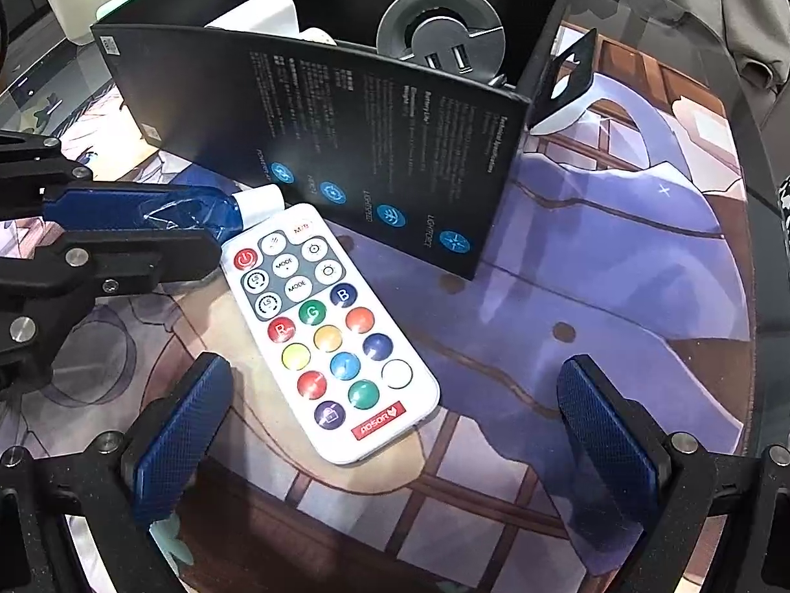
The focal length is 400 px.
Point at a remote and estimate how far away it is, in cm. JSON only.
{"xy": [353, 382], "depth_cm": 10.9}
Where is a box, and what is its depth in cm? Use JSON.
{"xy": [401, 154], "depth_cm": 10.0}
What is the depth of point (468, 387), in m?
0.114
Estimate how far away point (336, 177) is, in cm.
12.2
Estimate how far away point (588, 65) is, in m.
0.103
